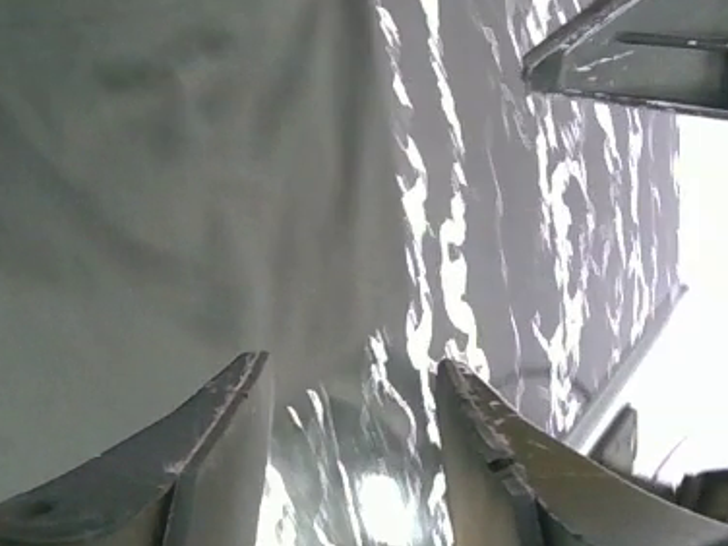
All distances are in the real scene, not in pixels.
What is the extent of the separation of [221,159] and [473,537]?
21.1 cm

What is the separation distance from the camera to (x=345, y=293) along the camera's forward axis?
361mm

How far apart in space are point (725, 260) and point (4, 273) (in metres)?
0.754

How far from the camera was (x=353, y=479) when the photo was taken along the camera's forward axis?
0.389 meters

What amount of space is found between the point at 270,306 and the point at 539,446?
0.231 metres

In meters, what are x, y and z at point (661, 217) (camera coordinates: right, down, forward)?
(0.280, -0.052, 0.711)

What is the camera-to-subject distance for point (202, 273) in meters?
0.291

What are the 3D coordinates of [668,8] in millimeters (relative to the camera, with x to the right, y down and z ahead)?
(109, -95, 269)

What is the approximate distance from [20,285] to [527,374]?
1.246 ft

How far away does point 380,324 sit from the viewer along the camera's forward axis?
386 millimetres

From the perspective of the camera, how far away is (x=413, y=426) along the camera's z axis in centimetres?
42.7

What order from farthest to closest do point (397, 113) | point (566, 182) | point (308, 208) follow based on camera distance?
point (566, 182) → point (397, 113) → point (308, 208)

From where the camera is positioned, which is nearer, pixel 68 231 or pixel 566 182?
pixel 68 231

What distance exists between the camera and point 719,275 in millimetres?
813

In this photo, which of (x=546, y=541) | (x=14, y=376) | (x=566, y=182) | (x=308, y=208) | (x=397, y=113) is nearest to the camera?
(x=546, y=541)

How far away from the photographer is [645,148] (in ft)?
2.132

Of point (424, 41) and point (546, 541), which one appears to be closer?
point (546, 541)

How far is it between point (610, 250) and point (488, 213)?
8.31 inches

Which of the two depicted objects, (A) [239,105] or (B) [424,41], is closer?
(A) [239,105]

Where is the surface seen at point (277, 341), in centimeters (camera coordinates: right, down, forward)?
(-3.7, 3.0, 32.8)

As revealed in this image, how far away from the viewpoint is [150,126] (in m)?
0.263

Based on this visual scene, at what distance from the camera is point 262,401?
0.454 ft

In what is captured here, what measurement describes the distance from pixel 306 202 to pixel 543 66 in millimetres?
113
